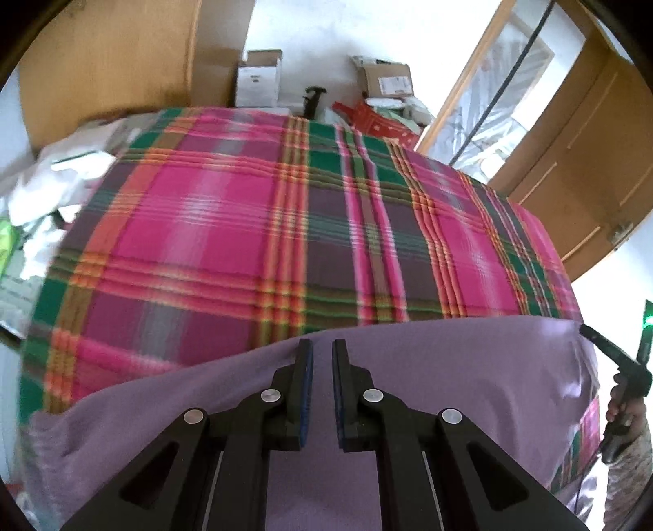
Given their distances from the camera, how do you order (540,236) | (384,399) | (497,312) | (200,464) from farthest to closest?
(540,236) → (497,312) → (384,399) → (200,464)

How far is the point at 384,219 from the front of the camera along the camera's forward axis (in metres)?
0.225

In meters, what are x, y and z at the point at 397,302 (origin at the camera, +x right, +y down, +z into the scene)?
(0.053, 0.015, 0.181)

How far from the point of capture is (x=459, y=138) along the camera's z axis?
132.8 centimetres

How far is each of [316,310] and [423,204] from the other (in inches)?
7.26

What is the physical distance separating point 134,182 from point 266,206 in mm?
133

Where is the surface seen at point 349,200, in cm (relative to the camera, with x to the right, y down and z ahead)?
(2.2, -7.4, 22.4)

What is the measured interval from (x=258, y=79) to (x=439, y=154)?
1278 millimetres

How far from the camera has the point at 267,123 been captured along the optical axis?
0.875 feet

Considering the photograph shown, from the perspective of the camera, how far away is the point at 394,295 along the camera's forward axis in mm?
183

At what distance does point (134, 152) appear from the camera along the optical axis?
187 millimetres

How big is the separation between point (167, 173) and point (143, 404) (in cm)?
19.4

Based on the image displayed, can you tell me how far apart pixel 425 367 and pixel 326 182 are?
0.184 meters

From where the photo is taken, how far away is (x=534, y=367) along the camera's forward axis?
0.171 meters

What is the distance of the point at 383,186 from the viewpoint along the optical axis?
0.831ft

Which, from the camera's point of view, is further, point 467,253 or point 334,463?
point 467,253

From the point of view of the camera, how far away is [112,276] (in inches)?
4.99

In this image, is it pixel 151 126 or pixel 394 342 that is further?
pixel 151 126

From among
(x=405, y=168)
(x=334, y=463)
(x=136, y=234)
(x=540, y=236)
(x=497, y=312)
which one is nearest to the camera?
(x=334, y=463)

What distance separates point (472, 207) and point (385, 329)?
0.263 metres

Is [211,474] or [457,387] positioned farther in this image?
[457,387]

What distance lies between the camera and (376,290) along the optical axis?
0.593ft

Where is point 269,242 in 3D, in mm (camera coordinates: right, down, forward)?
(-40, -27, 176)
